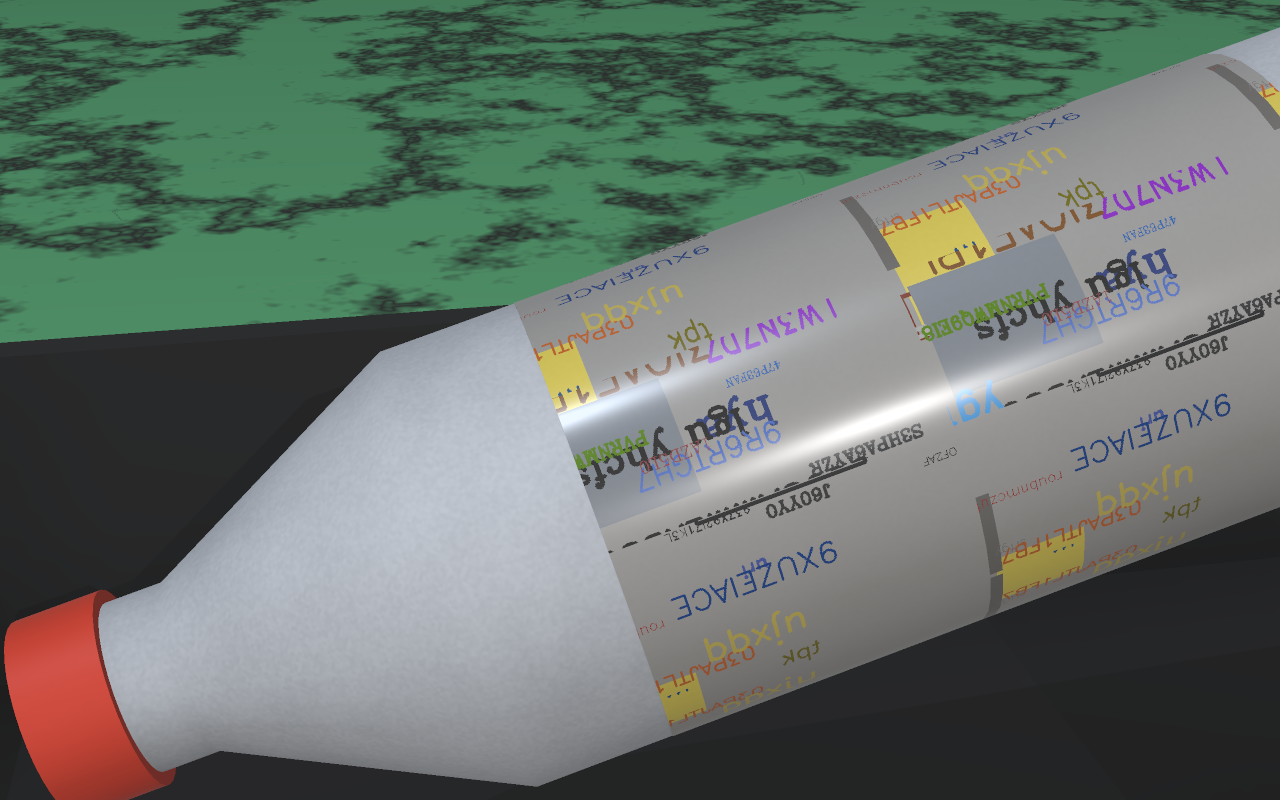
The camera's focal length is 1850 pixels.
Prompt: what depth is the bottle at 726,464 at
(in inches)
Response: I'd say 9.5 inches.

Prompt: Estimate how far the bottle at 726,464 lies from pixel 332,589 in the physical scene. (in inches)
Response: That's roughly 2.2 inches.

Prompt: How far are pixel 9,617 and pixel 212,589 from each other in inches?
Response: Straight line: 5.6 inches.

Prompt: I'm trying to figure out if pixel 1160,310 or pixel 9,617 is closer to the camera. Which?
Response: Going with pixel 1160,310.

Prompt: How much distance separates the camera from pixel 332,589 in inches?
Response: Pixel 332,589 sits about 9.7 inches away.

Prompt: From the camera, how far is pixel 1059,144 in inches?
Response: Depth: 10.2 inches.

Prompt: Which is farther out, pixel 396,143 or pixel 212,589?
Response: Pixel 396,143.

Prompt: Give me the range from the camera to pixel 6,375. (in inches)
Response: It's about 14.2 inches away.

